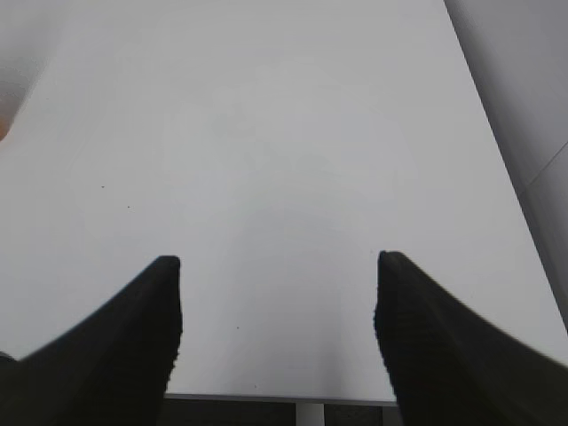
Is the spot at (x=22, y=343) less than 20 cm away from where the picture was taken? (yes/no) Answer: No.
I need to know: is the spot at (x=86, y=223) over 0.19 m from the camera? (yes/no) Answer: Yes.
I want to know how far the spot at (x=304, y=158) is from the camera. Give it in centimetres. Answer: Around 43.6 cm.
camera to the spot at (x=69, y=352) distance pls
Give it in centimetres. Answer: That's 7.4 cm.
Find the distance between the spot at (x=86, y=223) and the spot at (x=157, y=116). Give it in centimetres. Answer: Close to 13.7 cm.
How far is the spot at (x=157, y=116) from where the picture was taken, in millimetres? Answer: 448 mm, roughly.
